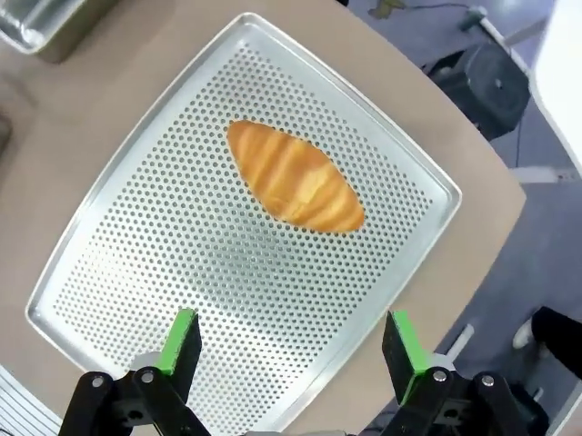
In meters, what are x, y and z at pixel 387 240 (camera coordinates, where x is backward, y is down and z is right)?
(-0.334, 0.016, 0.097)

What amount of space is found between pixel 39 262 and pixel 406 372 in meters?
0.36

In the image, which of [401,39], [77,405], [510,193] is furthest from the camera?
[401,39]

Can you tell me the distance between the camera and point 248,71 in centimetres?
30.1

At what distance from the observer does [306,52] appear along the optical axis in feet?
0.97

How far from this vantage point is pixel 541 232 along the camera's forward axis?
1429 mm

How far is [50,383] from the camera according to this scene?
28.3 centimetres

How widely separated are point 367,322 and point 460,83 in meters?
0.88

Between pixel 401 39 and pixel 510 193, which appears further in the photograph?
pixel 401 39

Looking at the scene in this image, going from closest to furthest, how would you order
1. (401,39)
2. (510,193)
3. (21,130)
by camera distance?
(21,130)
(510,193)
(401,39)

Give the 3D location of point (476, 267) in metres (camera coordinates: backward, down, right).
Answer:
(-0.356, 0.052, 0.221)

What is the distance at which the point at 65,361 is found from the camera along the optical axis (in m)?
0.29

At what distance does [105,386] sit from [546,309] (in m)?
1.97

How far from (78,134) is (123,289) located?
0.539 feet

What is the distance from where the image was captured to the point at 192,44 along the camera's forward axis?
0.29 meters

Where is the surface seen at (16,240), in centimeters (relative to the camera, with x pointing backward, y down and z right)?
(-27.1, 1.7, -30.6)

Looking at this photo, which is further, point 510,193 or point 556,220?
point 556,220

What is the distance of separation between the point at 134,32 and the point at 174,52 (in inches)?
2.24

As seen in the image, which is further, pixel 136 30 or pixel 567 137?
pixel 567 137

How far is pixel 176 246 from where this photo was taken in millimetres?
300

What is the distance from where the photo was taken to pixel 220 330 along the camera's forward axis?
1.020 feet

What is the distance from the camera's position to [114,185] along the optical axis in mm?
287

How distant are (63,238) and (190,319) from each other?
9.53 inches
